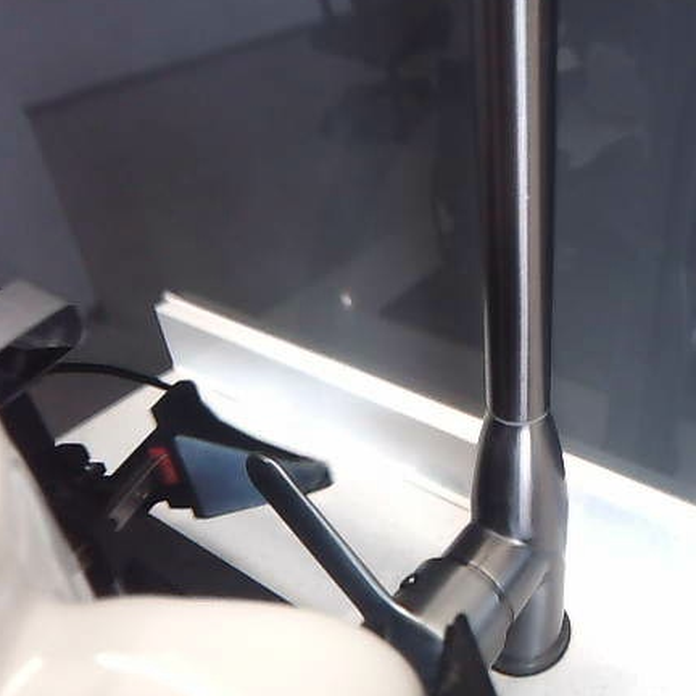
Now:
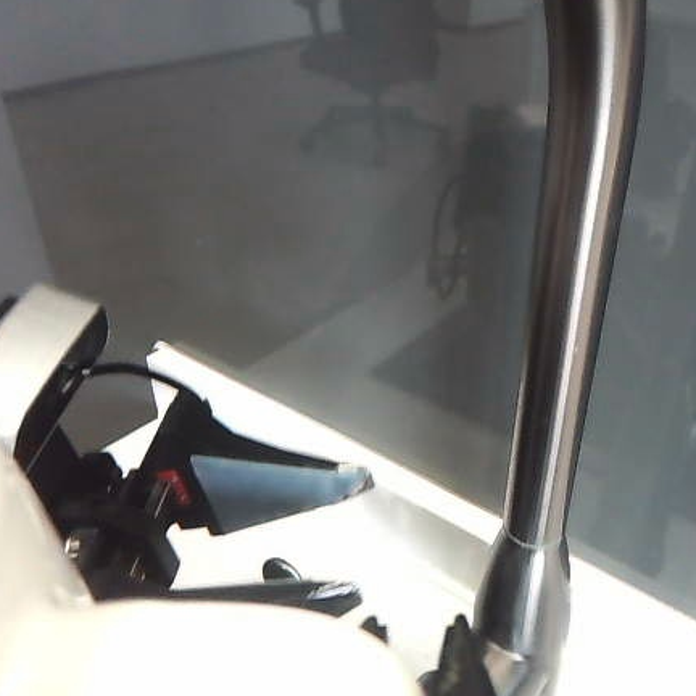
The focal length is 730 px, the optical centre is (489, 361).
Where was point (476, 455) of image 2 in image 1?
[476, 368]
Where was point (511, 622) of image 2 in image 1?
[506, 507]
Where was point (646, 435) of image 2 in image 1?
[634, 319]
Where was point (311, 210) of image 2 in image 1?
[293, 136]
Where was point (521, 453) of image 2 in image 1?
[493, 325]
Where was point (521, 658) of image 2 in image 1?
[519, 542]
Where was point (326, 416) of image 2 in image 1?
[334, 351]
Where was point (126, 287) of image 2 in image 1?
[139, 248]
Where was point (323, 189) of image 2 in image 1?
[300, 111]
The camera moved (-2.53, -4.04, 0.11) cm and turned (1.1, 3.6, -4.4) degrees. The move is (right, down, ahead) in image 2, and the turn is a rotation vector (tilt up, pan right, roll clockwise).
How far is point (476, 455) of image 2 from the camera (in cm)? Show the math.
Match in image 1: (476, 368)
Lens distortion: small
Corrected for the turn = (476, 368) rotated by (-1.1, -3.6, 4.4) degrees = (429, 379)
Shift in y = 379 - 455 = -76 px
Pixels from centre = 379 - 361 = 18 px
Depth = (focal length · move down - pixels from centre · move ahead) / shift = (730 · (-4.04) - 18 · 0.11) / (-76) = (-2949.2 - 1.98) / (-76) = -2951.18 / (-76) = 38.8 cm
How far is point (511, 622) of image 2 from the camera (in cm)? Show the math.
Match in image 1: (506, 507)
Lens distortion: small
Corrected for the turn = (506, 507) rotated by (-1.1, -3.6, 4.4) degrees = (448, 521)
Shift in y = 521 - 622 = -101 px
Pixels from centre = 521 - 361 = 160 px
Depth = (focal length · move down - pixels from centre · move ahead) / shift = (730 · (-4.04) - 160 · 0.11) / (-101) = (-2949.2 - 17.6) / (-101) = -2966.8 / (-101) = 29.4 cm
